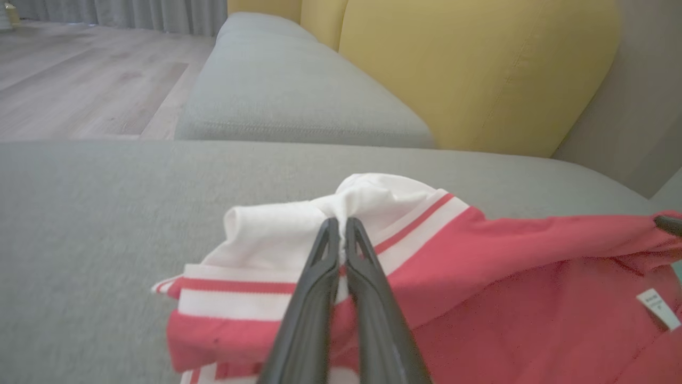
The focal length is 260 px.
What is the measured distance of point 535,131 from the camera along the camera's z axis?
59.6 centimetres

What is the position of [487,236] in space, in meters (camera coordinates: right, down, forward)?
(0.080, 0.018, 0.140)

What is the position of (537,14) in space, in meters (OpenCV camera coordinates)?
(0.366, -0.353, 0.461)

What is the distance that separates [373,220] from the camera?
0.132 m

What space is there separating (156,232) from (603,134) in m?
0.887

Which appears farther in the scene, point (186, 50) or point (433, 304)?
point (186, 50)

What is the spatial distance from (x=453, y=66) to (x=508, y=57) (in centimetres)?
13.8

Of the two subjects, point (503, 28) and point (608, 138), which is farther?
point (608, 138)

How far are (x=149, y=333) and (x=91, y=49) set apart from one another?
2731 millimetres

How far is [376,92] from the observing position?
2.348ft

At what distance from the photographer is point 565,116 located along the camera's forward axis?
0.593 meters

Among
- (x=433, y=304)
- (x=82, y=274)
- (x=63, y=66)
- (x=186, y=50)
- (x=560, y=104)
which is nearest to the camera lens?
(x=433, y=304)

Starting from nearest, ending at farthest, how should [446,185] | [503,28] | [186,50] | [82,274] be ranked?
[82,274]
[446,185]
[503,28]
[186,50]

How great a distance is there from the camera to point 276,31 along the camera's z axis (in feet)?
4.706

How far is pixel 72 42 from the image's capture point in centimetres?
193.6

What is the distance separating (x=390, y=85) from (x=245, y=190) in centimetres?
79.8

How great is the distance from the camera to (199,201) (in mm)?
219

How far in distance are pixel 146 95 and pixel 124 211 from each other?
60.27 inches

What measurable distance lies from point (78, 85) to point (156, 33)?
1.917 m

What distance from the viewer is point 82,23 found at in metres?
2.543

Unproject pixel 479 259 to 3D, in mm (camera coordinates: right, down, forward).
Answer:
(68, 28, 127)

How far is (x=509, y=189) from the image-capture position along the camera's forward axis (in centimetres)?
32.9

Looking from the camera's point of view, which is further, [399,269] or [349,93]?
[349,93]
